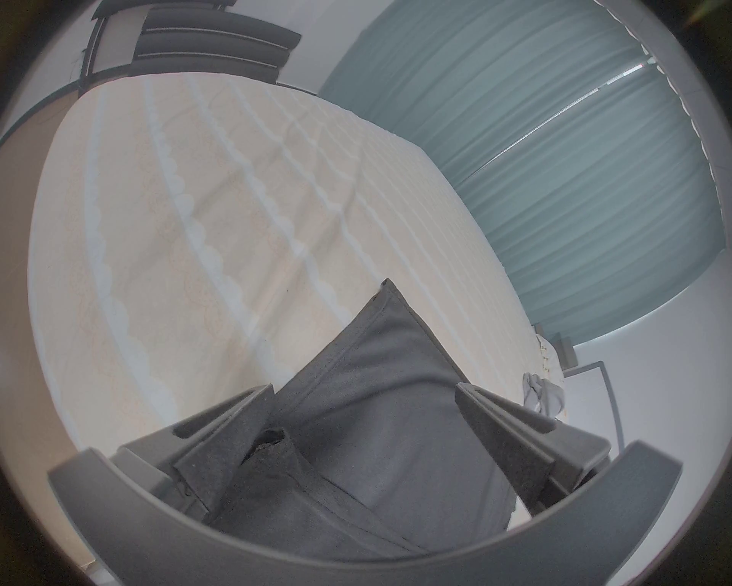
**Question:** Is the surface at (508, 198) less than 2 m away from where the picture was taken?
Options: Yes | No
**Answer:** Yes

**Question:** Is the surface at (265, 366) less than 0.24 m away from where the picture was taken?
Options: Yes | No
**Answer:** Yes

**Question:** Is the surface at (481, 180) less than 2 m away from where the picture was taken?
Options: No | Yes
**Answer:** Yes

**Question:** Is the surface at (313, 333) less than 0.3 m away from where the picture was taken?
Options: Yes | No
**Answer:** Yes

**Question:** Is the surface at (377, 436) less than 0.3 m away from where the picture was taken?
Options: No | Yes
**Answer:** Yes

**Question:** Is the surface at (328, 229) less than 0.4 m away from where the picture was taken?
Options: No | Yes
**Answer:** Yes

